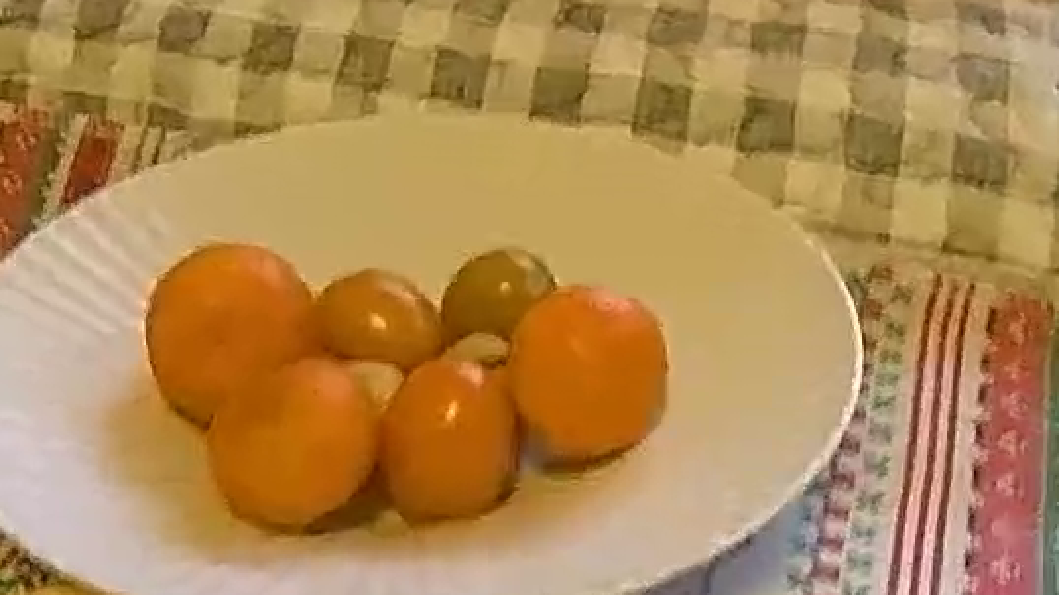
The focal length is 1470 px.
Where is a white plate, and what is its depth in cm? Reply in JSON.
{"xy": [71, 450], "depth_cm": 31.1}
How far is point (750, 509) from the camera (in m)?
0.284
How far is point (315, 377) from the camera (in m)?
0.304
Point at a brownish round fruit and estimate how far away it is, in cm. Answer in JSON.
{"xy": [290, 440], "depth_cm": 30.0}
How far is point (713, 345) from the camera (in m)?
0.351
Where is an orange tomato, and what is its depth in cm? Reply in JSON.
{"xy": [585, 369], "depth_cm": 31.7}
